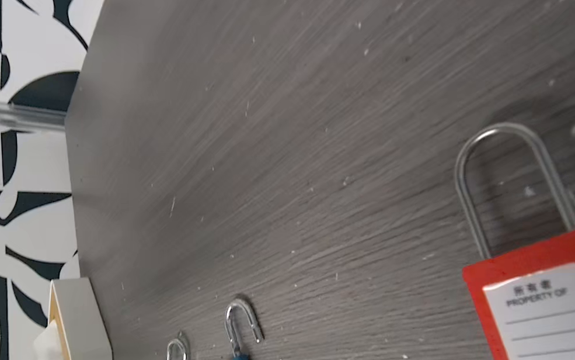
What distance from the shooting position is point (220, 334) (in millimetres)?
300

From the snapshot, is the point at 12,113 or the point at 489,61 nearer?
the point at 489,61

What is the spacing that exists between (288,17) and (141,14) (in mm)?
266

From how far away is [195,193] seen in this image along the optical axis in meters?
0.341

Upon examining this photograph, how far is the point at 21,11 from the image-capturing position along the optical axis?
1.943ft

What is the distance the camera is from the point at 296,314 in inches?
9.32

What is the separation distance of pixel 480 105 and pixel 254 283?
16.7cm

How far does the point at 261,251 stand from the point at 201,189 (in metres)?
0.096

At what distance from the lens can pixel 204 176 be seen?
13.04 inches

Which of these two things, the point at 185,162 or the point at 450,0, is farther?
the point at 185,162

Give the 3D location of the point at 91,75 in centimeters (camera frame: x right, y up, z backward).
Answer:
(-31.5, 15.5, -61.9)

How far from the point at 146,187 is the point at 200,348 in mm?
189

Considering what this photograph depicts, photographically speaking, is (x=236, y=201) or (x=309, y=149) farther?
(x=236, y=201)

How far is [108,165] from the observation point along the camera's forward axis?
0.547 meters

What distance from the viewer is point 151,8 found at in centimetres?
43.2

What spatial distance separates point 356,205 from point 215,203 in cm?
14.2

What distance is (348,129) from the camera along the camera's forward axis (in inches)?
8.62

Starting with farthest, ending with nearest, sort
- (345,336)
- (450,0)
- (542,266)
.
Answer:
(345,336) → (450,0) → (542,266)

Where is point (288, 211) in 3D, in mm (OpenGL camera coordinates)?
(-1, -20, -249)

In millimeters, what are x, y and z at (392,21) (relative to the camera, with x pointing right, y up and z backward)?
(46, 66, -205)

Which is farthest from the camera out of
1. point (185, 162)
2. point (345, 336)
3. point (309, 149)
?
point (185, 162)

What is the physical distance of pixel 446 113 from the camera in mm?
181

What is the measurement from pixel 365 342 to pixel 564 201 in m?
0.101
